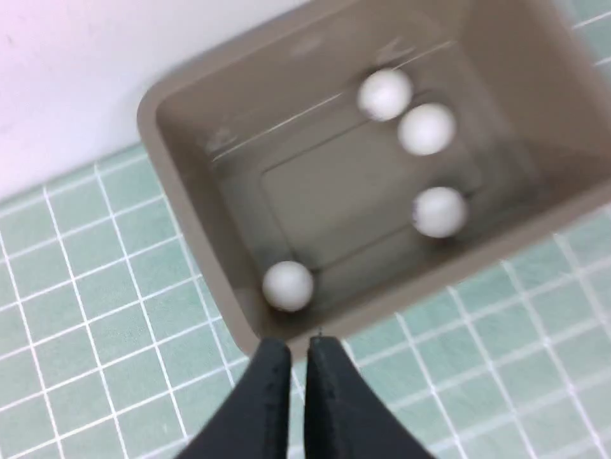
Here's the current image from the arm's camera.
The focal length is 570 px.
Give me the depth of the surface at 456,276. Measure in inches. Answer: 14.5
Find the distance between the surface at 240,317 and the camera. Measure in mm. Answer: 362
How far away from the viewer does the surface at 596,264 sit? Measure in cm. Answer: 45.5
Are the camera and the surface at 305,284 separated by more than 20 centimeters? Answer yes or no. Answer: Yes.
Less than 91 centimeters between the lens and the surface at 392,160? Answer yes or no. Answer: Yes.
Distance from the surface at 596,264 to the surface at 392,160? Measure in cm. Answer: 17.7
